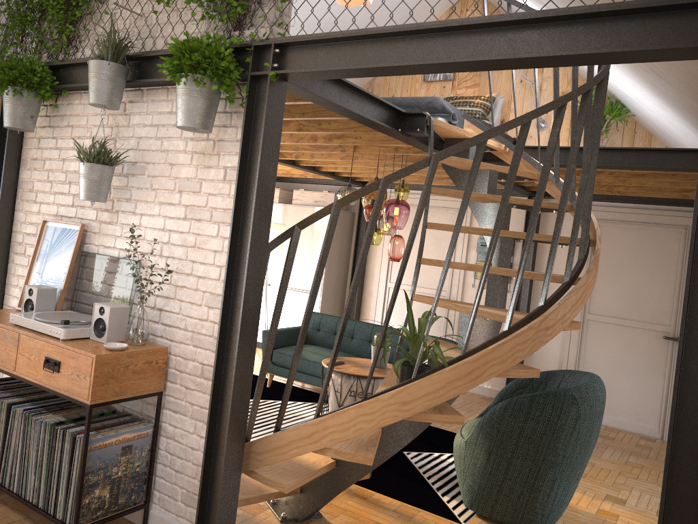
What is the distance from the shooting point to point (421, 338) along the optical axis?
276 cm

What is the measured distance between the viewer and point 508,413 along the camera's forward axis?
357 centimetres

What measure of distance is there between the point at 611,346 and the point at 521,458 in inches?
132

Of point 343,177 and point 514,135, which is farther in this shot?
point 343,177

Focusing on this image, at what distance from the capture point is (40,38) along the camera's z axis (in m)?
3.89

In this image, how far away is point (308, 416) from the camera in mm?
5446

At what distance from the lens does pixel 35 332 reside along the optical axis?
10.2 ft

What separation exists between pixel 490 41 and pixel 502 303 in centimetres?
170

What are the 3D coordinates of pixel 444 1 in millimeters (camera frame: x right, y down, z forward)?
(1184, -2897, 7465)

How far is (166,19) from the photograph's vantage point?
11.1 ft

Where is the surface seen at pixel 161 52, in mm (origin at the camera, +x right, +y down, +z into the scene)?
(-999, -982, 3225)

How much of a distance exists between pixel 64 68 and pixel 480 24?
276cm

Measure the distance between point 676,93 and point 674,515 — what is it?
2566 mm

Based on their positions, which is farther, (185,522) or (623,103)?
(623,103)

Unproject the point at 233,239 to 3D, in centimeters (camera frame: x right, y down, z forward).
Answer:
(-55, 1, 289)

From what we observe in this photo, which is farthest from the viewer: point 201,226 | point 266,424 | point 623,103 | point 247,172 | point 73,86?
point 623,103

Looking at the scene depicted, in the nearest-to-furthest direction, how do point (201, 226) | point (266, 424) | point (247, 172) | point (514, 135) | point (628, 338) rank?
point (247, 172)
point (201, 226)
point (266, 424)
point (628, 338)
point (514, 135)

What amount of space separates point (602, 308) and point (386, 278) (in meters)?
2.63

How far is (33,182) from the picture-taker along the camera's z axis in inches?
156

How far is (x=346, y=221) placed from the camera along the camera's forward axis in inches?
317

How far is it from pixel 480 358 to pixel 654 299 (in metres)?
4.27

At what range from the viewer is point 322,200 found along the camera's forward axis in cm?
791

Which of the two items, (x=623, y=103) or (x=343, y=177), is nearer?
(x=623, y=103)
